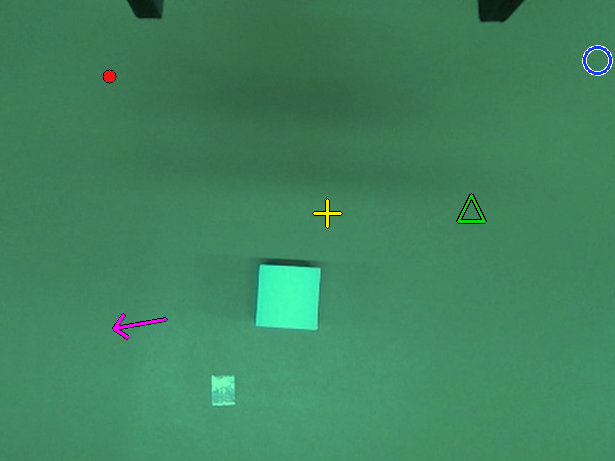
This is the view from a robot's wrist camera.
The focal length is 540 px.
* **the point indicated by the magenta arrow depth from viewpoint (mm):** 566
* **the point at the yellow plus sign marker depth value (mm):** 601
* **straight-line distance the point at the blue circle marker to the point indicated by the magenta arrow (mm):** 646
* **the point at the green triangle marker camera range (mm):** 614
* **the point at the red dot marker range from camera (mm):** 601
